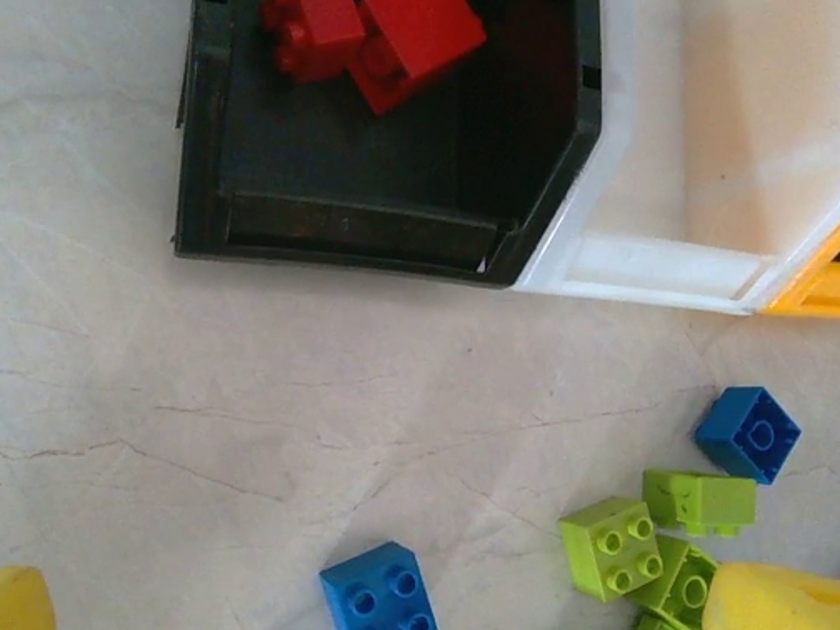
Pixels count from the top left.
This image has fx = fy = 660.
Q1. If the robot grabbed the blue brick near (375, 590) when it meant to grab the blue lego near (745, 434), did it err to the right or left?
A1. Left

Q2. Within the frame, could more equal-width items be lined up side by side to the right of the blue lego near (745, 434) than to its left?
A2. No

